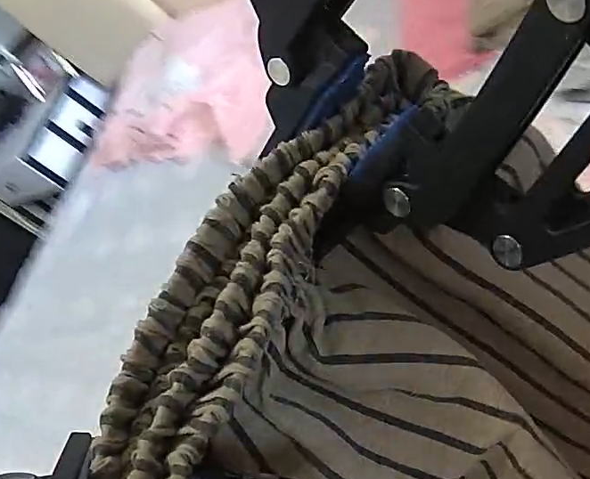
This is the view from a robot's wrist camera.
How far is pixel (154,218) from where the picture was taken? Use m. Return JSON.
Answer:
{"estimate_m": 1.189}
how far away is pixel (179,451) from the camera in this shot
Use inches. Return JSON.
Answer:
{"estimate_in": 4.6}
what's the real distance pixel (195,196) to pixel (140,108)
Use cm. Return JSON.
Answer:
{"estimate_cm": 32.7}
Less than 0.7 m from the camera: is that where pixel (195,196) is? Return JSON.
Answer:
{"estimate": false}
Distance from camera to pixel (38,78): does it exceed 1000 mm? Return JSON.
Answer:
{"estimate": true}
